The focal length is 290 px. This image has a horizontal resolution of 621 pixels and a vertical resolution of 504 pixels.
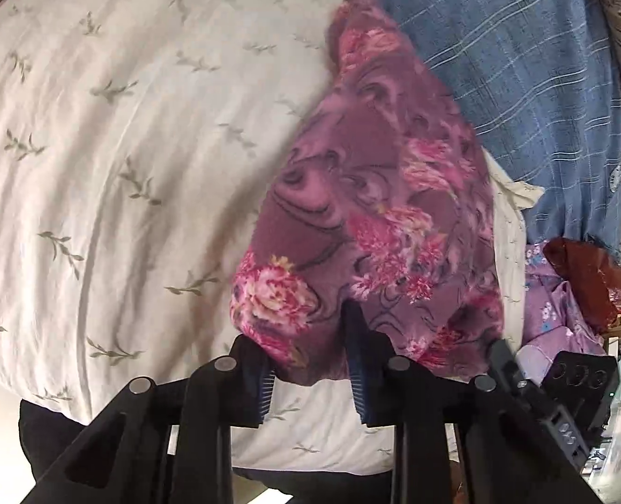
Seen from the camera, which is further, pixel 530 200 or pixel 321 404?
pixel 530 200

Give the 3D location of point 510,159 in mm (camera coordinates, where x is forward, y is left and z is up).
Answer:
(470, -415, 185)

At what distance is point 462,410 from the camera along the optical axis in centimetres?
7.0

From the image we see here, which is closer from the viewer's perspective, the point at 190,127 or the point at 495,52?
the point at 190,127

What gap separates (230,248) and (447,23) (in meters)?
0.455

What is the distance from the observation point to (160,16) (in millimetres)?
106

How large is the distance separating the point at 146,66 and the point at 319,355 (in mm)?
160

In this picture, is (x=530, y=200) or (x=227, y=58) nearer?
(x=227, y=58)

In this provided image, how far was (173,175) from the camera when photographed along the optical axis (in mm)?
119

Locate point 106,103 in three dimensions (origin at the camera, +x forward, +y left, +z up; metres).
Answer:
(0.095, 0.095, 0.067)

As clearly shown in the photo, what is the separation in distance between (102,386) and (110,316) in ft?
0.112

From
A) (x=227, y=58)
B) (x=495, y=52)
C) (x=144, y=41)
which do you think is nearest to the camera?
(x=144, y=41)

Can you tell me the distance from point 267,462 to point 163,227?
165 mm

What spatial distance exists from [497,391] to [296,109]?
0.171 meters

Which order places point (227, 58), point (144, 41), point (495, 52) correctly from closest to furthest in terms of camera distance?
point (144, 41), point (227, 58), point (495, 52)

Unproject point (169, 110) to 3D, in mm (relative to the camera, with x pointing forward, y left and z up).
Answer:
(116, 69, 68)

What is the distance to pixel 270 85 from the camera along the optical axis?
0.152m

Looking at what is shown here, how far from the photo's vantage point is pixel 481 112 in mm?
410

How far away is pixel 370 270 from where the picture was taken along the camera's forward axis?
120mm

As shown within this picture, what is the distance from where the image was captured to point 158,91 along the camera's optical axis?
111 millimetres

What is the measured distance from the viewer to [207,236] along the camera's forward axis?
0.415 ft

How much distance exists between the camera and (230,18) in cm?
13.7

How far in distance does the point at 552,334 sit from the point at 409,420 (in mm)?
702
